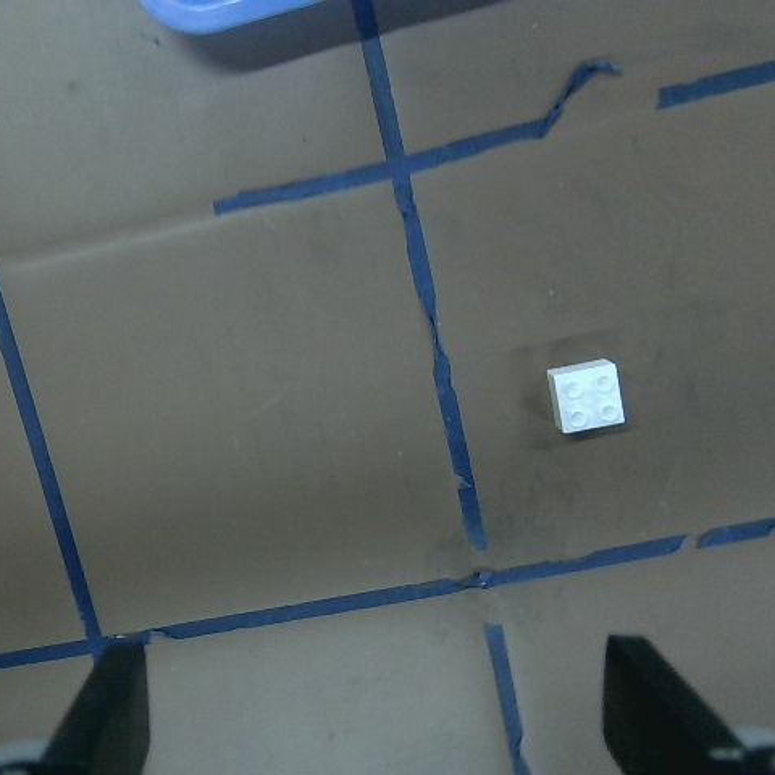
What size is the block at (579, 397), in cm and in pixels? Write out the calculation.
Actual size ≈ 3.3 cm
Endpoints: (553, 402), (618, 390)
Size in the image = √((618 - 553)² + (402 - 390)²) = 66 px
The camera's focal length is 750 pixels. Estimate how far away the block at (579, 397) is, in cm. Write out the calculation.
Depth = focal length · actual size / size in the image = 750 · 3.3 / 66 = 37.5 cm
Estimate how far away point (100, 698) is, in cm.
12.3
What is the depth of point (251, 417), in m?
0.430
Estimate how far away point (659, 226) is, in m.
0.391
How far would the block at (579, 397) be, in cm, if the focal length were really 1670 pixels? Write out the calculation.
Depth = focal length · actual size / size in the image = 1670 · 3.3 / 66 = 83.5 cm
